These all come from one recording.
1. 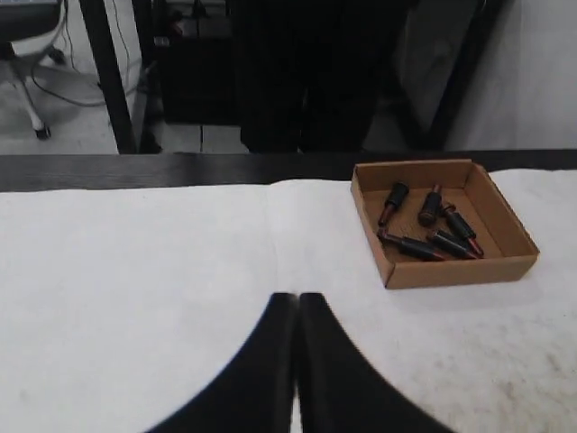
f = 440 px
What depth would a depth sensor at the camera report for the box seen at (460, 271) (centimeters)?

about 44.2 centimeters

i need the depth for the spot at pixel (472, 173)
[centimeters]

about 55.8 centimeters

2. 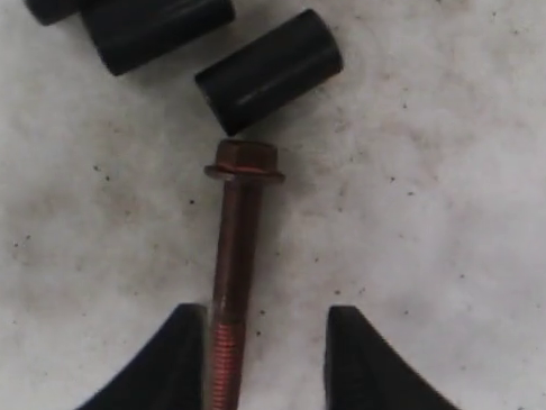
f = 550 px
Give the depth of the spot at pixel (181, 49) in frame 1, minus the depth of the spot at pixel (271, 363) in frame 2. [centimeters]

142.8 centimeters

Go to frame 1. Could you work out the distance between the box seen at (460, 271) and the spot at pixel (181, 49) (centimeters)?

about 139.7 centimeters

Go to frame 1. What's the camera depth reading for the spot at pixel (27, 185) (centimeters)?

about 52.6 centimeters

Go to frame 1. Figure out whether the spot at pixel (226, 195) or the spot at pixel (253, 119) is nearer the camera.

the spot at pixel (226, 195)

